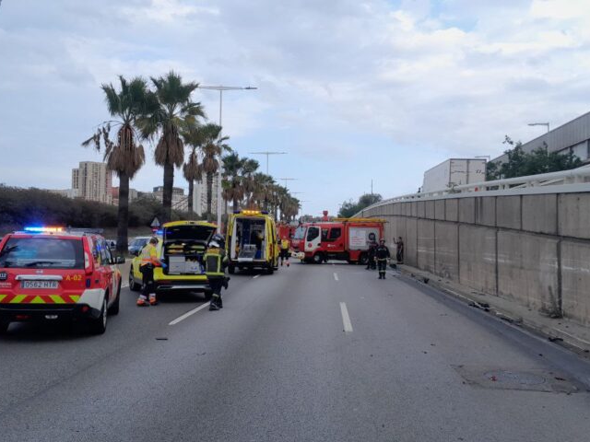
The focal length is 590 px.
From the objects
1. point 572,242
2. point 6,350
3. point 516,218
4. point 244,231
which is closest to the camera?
point 6,350

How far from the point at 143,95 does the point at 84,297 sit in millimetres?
21380

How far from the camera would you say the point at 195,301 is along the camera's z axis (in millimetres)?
15516

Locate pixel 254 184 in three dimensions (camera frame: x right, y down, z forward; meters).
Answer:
(-4.22, -3.83, 62.14)

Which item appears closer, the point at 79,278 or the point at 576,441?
the point at 576,441

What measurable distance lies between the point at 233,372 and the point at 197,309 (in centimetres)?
648

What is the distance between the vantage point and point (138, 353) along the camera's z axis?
862cm

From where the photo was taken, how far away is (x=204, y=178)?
151 ft

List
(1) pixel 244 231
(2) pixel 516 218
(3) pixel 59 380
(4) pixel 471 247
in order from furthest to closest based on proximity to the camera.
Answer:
(1) pixel 244 231
(4) pixel 471 247
(2) pixel 516 218
(3) pixel 59 380

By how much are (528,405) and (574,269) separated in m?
5.38

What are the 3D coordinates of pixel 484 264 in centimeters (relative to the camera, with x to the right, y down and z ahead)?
(540, 125, 1672)

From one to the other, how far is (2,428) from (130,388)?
1.57 m

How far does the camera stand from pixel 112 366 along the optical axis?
7.76m

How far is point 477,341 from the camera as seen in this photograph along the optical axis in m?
9.96

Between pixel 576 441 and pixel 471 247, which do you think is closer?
pixel 576 441

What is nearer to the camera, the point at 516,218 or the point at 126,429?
the point at 126,429

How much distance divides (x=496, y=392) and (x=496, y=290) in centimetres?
943

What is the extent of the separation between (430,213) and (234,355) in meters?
18.5

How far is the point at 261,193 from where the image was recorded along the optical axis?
7152cm

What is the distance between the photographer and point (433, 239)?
24.5 m

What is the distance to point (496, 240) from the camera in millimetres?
15473

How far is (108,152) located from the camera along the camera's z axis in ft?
96.0

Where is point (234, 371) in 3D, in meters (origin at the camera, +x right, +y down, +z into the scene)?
(-0.76, 1.91, 7.49)
